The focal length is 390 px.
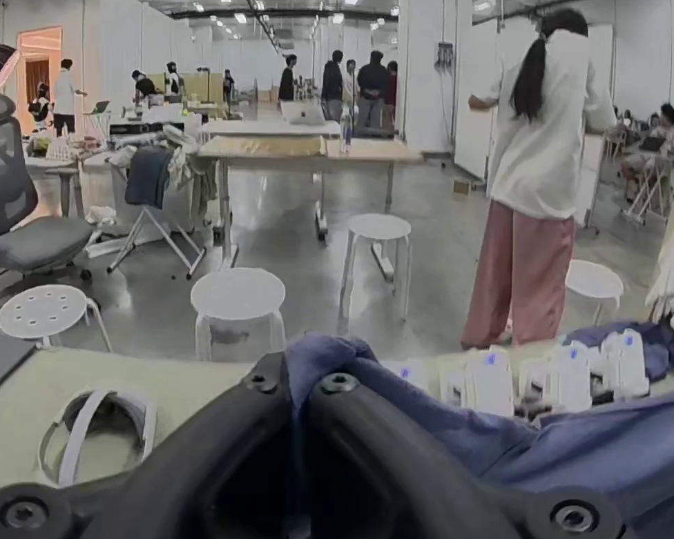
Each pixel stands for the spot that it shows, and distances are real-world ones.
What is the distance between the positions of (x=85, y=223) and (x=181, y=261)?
711 millimetres

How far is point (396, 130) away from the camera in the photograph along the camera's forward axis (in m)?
5.958

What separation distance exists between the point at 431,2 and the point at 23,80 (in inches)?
276.30

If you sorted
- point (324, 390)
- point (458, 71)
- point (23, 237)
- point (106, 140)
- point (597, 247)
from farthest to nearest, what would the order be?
point (458, 71) → point (597, 247) → point (106, 140) → point (23, 237) → point (324, 390)

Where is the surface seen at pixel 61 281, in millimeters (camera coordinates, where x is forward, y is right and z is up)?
(1860, -1536, -144)

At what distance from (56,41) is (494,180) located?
280.91 inches

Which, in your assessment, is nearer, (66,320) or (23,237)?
(66,320)

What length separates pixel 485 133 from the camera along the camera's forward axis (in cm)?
423.4

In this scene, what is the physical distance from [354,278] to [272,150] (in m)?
0.936

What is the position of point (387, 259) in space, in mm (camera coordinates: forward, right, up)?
(2568, 329, 63)

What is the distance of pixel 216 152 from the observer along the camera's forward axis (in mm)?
1859

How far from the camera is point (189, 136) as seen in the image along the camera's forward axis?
80.57 inches

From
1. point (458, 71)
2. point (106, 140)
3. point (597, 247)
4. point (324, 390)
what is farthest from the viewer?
point (458, 71)

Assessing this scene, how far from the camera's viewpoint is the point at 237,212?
335.4 cm

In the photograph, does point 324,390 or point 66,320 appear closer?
point 324,390

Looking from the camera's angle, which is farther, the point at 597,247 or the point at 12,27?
the point at 12,27

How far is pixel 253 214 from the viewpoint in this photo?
3.380m

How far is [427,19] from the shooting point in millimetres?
4856

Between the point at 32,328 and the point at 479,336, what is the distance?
1645 mm

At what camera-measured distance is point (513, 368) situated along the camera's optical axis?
2.771 ft

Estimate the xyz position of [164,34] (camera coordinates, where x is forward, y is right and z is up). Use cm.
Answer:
(629.4, -348.1, 462.4)

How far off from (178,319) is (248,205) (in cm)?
195.8

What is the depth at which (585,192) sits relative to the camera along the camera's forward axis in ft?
9.613
